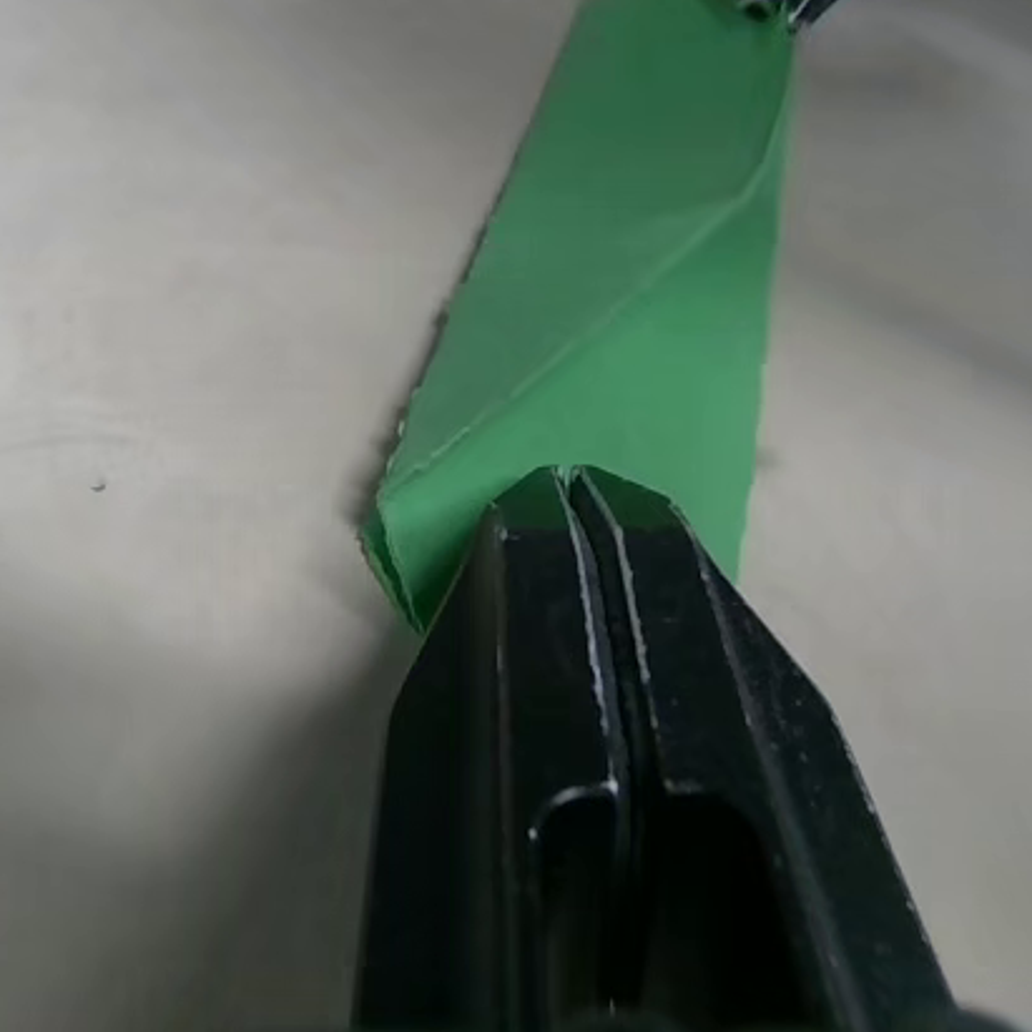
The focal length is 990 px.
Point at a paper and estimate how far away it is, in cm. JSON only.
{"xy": [628, 267], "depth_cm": 12.2}
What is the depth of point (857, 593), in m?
0.107
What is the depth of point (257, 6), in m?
0.140
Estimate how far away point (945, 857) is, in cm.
9.1
